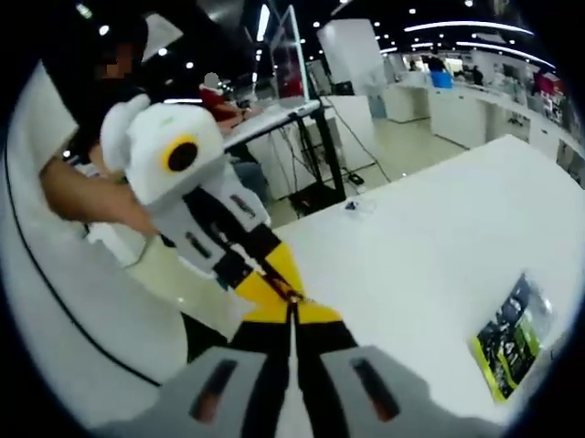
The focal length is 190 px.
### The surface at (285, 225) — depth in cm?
About 36.6 centimetres.

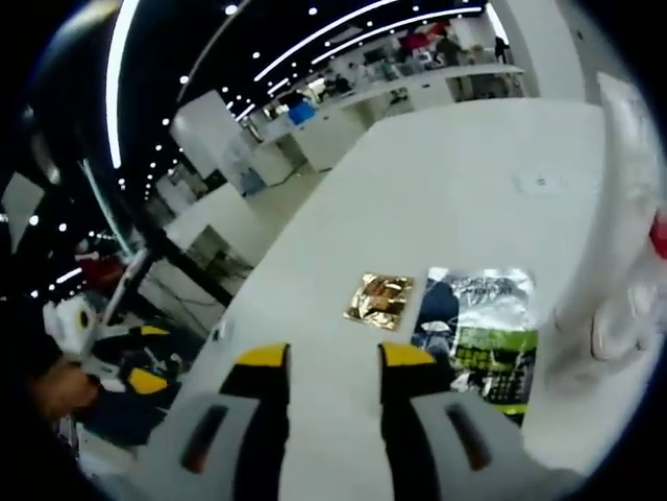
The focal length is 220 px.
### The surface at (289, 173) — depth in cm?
About 350.5 centimetres.

